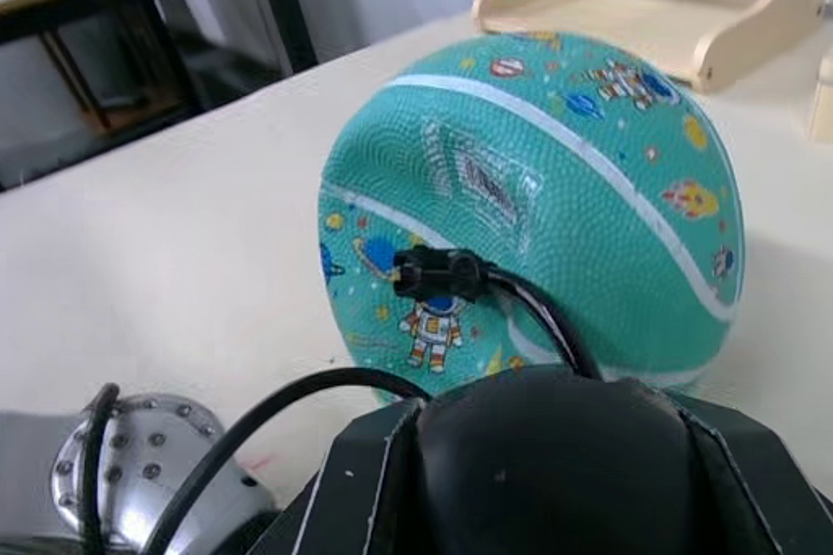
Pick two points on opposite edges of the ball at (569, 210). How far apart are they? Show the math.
True size ≈ 17.2 cm
Endpoints: (320, 217), (740, 206)
Size in the image = √((740 - 320)² + (217 - 206)²) = 420 px
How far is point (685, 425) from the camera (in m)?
0.079
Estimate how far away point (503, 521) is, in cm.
6.6
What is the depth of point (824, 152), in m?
0.458
